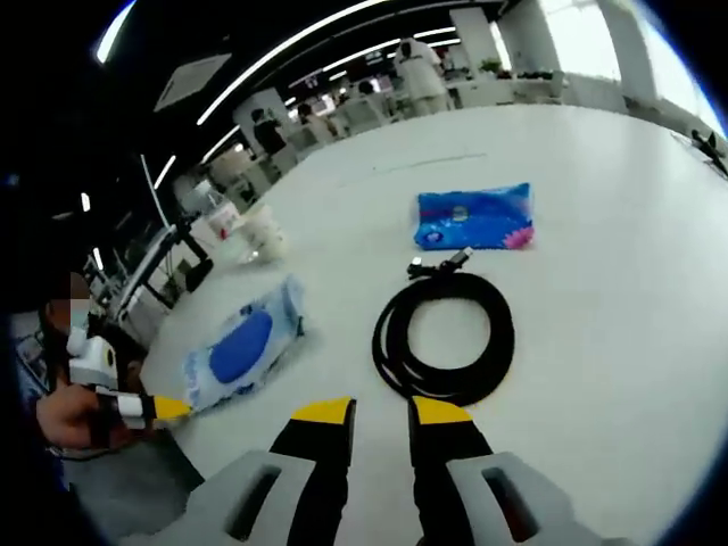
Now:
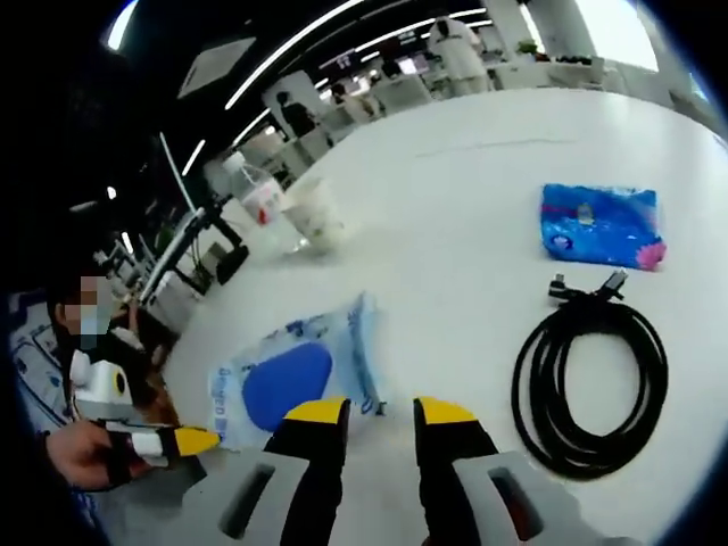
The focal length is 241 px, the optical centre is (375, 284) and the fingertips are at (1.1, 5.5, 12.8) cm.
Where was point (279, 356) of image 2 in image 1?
[235, 330]
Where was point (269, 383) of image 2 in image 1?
[228, 352]
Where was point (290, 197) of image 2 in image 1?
[244, 217]
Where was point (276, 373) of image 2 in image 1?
[234, 342]
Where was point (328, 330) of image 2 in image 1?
[268, 301]
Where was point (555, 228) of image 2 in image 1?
[431, 227]
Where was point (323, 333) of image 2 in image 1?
[266, 304]
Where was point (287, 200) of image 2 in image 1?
[241, 219]
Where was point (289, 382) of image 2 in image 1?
[242, 346]
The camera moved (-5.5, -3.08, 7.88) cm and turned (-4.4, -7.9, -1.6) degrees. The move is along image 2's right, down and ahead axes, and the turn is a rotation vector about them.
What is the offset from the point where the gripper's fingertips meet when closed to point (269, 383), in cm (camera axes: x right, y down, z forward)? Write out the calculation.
Match in image 1: (228, 352)
Lens distortion: large, but it mostly cancels out here
Corrected for the turn = (228, 352) rotated by (4.4, 7.9, 1.6) degrees = (271, 325)
Disparity in y = 325 - 383 = -58 px
Pixels from centre = 325 - 284 = 41 px
Depth = (focal length × move down - pixels from centre × move ahead) / disparity = (241 × (-3.08) - 41 × 7.88) / (-58) = (-742.28 - 323.08) / (-58) = -1065.36 / (-58) = 18.4 cm
Right of the camera ≈ -9.4 cm
Down from the camera ≈ 8.7 cm
Offset = (right, down, depth) - fingertips = (-9.4, 8.7, 18.4) - (1.1, 5.5, 12.8) = (-10.5, 3.2, 5.6) cm
Between the fingers? no
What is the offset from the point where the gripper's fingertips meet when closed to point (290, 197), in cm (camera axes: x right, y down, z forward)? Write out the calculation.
Match in image 1: (244, 217)
Lens distortion: too large to triangulate
Depth ≈ 29.1 cm
Right of the camera ≈ -11.2 cm
Down from the camera ≈ -11.5 cm
Offset = (right, down, depth) - fingertips = (-11.2, -11.5, 29.1) - (1.1, 5.5, 12.8) = (-12.3, -17.0, 16.3) cm
Between the fingers? no
